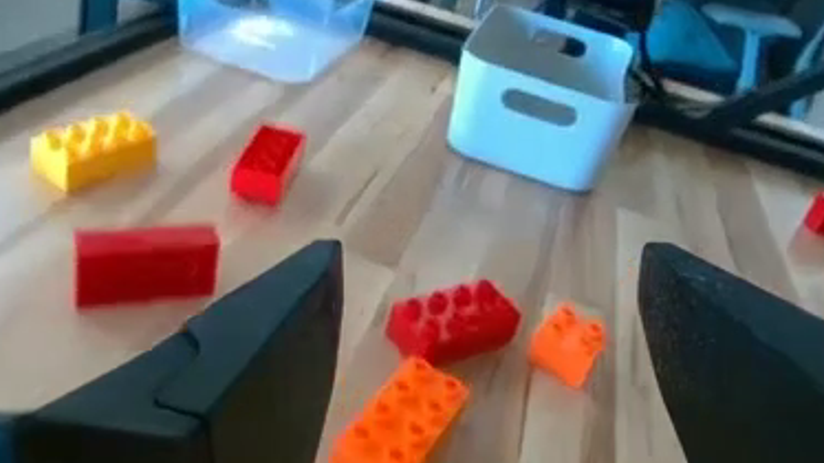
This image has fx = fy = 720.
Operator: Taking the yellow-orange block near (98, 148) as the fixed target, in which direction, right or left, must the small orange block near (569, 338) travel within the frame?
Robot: left
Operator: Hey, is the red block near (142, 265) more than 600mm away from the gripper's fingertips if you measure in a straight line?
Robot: no
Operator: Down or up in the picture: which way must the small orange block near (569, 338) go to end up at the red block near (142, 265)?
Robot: up
